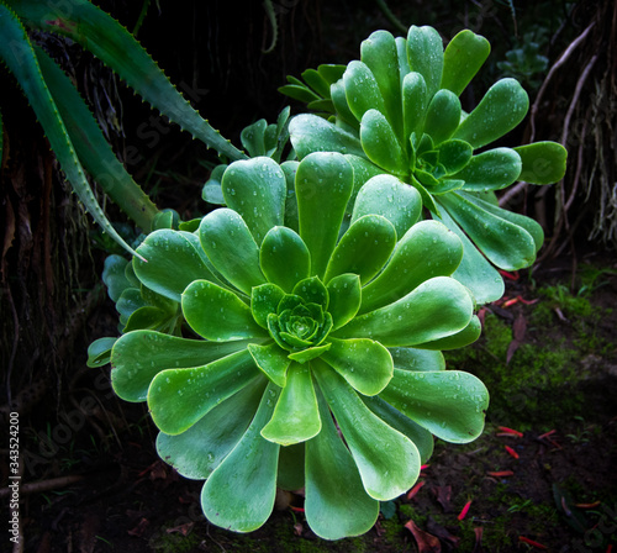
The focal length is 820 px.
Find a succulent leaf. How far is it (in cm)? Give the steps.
Pixel: (335, 486)
Opposite edges: (320, 401), (346, 536)
Apparent span = √((346 − 320)² + (536 − 401)²) = 137 px
Physical span ≈ 8.2 cm
Depth = focal length × physical span / apparent span = 820 × 8.2 / 137 = 49.1 cm
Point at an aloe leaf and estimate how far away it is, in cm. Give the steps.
Pixel: (94, 147)
Opposite edges: (35, 46), (148, 231)
Apparent span = √((148 − 35)² + (231 − 46)²) = 217 px
Physical span ≈ 15.5 cm
Depth = focal length × physical span / apparent span = 820 × 15.5 / 217 = 58.6 cm
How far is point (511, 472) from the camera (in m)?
0.744
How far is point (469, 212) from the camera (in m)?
0.590
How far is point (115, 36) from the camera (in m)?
0.575
